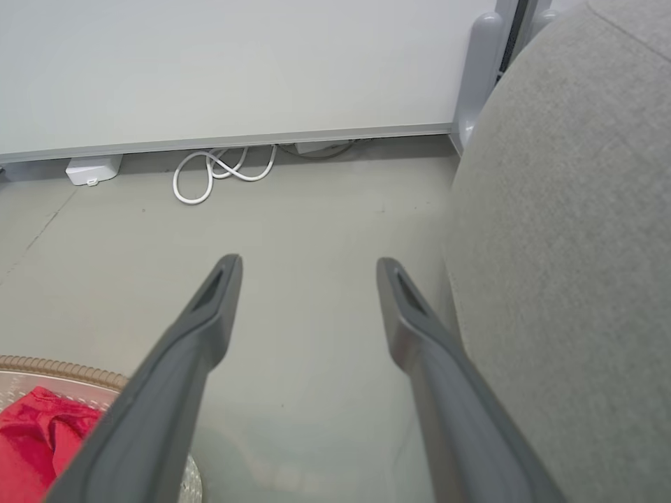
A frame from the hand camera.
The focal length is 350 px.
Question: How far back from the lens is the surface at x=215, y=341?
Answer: 82 mm.

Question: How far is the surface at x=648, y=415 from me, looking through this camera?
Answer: 112 mm.

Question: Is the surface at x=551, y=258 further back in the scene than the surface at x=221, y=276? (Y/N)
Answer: Y.

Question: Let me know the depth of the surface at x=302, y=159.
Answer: 669 mm.

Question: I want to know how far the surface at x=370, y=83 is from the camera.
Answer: 531 mm.

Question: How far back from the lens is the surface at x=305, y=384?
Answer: 388 mm.

